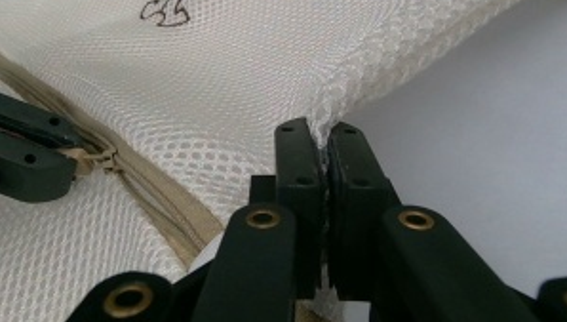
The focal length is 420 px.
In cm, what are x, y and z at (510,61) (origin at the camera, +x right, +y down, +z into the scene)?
(10.2, -4.5, 18.4)

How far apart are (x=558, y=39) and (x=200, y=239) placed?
0.184m

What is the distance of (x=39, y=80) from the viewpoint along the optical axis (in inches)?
7.51

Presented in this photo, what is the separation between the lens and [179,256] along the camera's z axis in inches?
4.13

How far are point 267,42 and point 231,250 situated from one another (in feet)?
0.517

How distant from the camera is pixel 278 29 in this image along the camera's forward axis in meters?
0.205

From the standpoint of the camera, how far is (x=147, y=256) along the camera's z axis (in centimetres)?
10.9

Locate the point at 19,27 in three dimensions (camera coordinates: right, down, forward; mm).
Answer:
(-168, -85, 256)

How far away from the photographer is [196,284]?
0.215ft

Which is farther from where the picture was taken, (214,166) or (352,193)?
(214,166)

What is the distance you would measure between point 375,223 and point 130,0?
23.7cm

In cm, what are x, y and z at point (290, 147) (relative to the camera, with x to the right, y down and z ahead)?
(0.1, -0.3, 9.3)

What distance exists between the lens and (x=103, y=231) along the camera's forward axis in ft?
0.399

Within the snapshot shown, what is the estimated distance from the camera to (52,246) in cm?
12.6

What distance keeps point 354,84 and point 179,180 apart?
56mm

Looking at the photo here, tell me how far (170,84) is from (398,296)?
6.12 inches

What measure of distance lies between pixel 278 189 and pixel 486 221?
101mm

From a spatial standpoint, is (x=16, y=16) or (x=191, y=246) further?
(x=16, y=16)

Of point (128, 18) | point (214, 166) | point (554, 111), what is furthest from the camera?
point (128, 18)

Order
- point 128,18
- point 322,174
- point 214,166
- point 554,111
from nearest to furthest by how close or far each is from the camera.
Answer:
point 322,174
point 214,166
point 554,111
point 128,18

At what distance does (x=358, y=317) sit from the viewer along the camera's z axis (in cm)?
12.5

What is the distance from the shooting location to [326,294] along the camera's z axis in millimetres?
87

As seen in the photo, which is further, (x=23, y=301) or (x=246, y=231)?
(x=23, y=301)
